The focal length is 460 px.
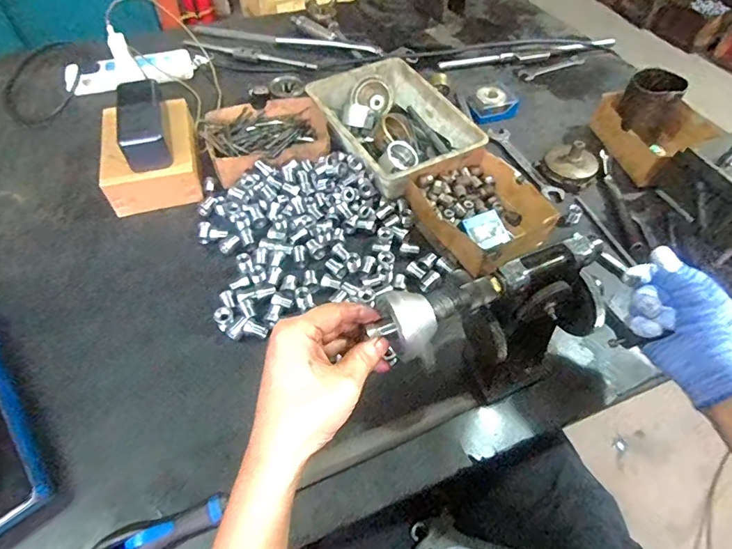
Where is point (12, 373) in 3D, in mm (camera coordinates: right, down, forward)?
(-364, 102, 471)

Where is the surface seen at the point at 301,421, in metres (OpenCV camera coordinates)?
(-0.040, 0.090, 0.281)

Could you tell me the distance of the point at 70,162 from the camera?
710mm

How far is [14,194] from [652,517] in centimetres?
131.2

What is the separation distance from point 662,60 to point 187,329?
262.4cm

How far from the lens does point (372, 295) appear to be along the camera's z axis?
53.6 cm

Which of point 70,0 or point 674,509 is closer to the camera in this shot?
point 674,509

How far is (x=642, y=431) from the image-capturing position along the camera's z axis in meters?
1.041

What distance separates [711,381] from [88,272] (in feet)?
2.230

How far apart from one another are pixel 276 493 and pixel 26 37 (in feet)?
7.478

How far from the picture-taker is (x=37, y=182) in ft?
2.222

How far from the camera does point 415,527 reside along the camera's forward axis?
1.755 ft

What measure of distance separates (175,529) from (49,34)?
2184mm

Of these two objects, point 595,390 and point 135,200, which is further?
point 135,200

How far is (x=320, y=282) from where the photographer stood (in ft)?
1.806

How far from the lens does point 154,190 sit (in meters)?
0.620

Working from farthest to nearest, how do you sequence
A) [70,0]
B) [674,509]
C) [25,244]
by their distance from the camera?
[70,0], [674,509], [25,244]

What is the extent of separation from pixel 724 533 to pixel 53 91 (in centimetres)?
151.6

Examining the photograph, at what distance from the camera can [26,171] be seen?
2.259 feet

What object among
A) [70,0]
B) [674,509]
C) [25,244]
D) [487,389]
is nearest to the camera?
[487,389]

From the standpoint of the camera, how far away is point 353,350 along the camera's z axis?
0.315 metres

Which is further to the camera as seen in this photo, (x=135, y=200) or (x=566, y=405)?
(x=135, y=200)

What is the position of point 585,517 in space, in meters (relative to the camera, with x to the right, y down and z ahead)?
(0.244, 0.271, 0.509)
